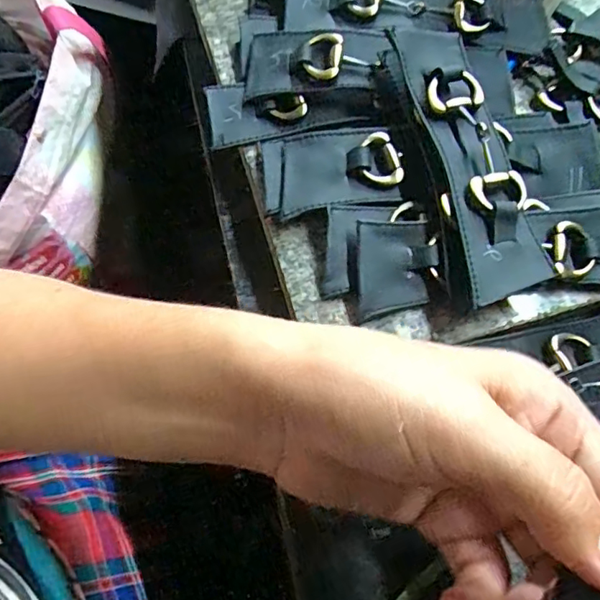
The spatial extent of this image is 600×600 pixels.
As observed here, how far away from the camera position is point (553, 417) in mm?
156

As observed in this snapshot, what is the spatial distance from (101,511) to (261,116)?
0.818 feet

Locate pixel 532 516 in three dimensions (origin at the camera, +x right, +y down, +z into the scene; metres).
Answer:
(0.057, 0.053, 0.133)

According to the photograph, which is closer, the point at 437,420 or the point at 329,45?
the point at 437,420

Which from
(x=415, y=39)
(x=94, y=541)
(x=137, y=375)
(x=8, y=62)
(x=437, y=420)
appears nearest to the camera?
(x=437, y=420)

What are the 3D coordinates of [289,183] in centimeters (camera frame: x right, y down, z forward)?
(-0.5, -5.3, 24.8)

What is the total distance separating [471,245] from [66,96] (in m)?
0.293

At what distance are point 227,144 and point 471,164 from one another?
0.114m

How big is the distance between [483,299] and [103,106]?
0.335 m

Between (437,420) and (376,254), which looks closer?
(437,420)

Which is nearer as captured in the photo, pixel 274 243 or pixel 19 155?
pixel 274 243

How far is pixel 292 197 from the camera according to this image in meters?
0.243

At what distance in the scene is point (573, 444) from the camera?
15.5 cm

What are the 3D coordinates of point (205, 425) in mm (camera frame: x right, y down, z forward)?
(-33, 44, 189)

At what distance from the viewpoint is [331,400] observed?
15.2 centimetres

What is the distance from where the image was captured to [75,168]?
0.390m

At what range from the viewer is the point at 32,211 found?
1.184 ft

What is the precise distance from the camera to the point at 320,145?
25.2cm

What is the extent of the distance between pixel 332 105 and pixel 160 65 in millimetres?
145

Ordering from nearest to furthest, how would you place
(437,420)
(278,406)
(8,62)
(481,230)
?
(437,420), (278,406), (481,230), (8,62)

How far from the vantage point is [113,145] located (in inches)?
16.65

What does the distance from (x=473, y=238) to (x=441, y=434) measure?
109 mm

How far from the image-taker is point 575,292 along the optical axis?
0.792 ft
